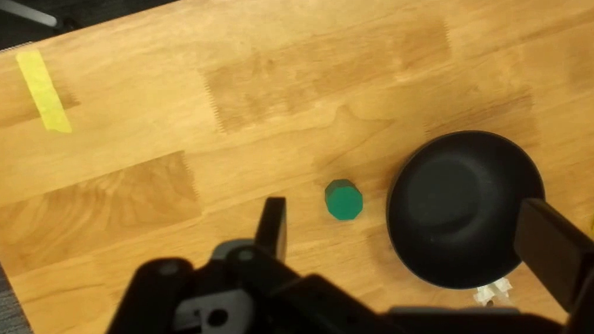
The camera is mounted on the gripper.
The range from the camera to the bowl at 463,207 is 50.3cm.
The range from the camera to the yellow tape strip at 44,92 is 47.6cm.
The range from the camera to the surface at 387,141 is 49.1cm.
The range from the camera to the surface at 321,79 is 47.7cm.
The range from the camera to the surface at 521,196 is 46.4cm.
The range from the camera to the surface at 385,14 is 46.8cm.
